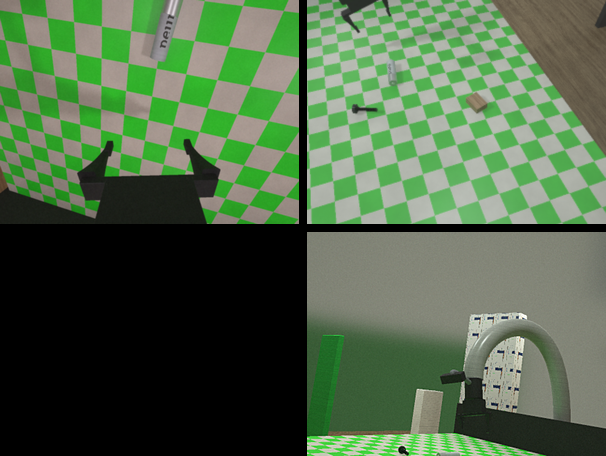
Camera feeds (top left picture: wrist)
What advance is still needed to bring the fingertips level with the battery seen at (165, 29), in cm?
Roughly 5 cm.
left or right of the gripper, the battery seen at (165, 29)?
Looks like right.
